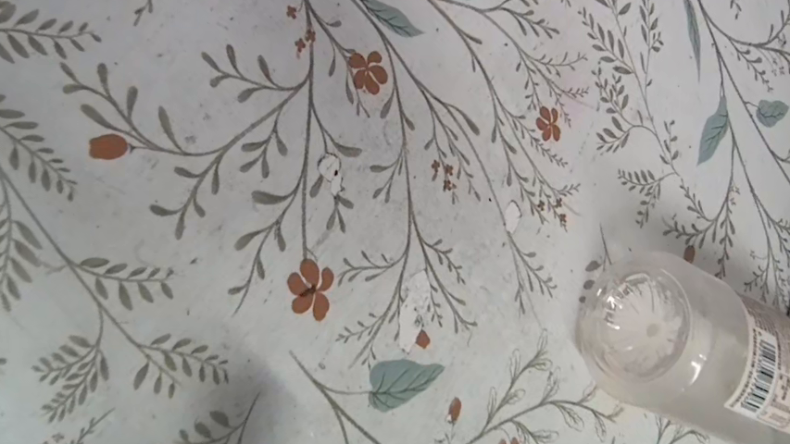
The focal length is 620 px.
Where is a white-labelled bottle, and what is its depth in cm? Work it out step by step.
Location: (695, 351)
Endpoints: (697, 426), (762, 304)
Size in the image = sqrt((762 - 697)^2 + (426 - 304)^2) = 138 px
Real size: about 5.1 cm
Distance = focal length * real size / size in the image = 620 * 5.1 / 138 = 22.9 cm
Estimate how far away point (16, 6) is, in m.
0.176
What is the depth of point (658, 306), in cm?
23.7
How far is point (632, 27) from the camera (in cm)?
29.3
